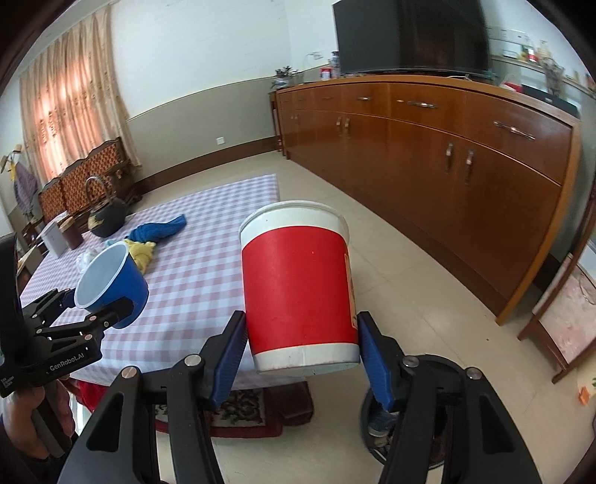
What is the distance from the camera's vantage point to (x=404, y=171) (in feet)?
2.912

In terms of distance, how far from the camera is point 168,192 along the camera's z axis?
2098 millimetres

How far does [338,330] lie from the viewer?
3.69 inches

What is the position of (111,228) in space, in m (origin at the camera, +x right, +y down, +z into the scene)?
(-0.560, -0.084, 0.502)

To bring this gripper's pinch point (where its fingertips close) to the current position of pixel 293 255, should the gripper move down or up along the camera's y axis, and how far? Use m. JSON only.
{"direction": "up", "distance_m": 0.037}

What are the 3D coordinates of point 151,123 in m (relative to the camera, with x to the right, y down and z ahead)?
(-1.707, -1.517, 1.871)

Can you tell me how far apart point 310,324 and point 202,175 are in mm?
2687

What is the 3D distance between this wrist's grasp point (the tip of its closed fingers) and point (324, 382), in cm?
57.1

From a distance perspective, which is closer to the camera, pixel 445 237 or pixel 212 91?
pixel 445 237

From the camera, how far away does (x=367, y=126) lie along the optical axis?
0.981m

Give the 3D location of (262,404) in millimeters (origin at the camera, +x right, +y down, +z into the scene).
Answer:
(-93, 361, 470)

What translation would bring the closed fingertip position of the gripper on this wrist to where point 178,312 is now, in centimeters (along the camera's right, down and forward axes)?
(-16.4, 3.8, 14.0)

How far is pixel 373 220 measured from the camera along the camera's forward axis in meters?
1.200

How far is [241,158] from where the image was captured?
257.2 centimetres

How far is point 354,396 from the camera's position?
54.4 centimetres

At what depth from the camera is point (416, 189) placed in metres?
0.861

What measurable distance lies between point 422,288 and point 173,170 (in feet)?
9.124

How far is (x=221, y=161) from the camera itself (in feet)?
8.223

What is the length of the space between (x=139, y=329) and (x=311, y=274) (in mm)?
289

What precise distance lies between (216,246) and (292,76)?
99.99 inches

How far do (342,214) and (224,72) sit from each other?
2.215 meters

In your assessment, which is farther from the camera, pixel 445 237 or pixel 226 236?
pixel 445 237

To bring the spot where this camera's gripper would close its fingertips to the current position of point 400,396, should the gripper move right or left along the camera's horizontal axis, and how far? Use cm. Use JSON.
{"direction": "right", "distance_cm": 3.1}

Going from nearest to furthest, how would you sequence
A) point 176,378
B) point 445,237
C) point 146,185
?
point 176,378
point 445,237
point 146,185

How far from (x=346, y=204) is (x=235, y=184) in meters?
0.908

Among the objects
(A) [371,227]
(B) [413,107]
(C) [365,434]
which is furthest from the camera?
(A) [371,227]

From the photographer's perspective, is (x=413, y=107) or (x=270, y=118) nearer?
(x=413, y=107)
